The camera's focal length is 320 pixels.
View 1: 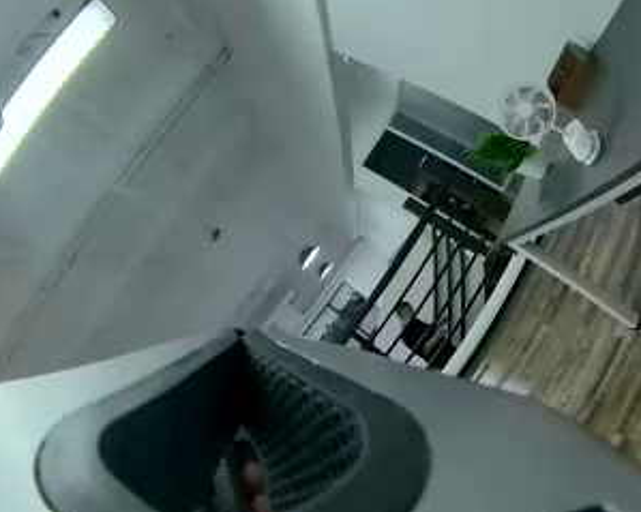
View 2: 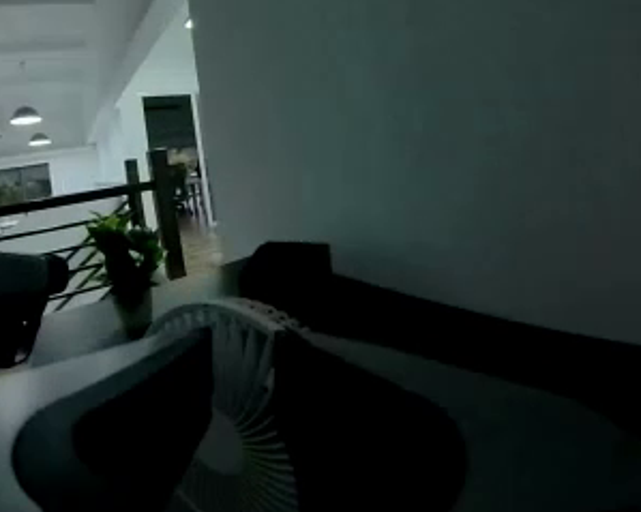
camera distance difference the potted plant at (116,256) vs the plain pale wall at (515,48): 0.18 m
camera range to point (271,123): 1.00 m
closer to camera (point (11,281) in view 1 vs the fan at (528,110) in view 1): the fan at (528,110) in view 1
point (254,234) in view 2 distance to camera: 1.29 m
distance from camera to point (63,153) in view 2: 3.71 m
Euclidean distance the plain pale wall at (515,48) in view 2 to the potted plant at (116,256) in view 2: 0.90 m
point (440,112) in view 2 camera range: 0.61 m
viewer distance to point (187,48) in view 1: 2.31 m
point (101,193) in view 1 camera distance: 2.48 m
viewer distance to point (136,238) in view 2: 0.68 m
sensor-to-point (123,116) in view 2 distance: 3.65 m
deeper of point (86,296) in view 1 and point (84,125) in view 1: point (86,296) in view 1
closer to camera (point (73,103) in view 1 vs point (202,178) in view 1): point (73,103) in view 1
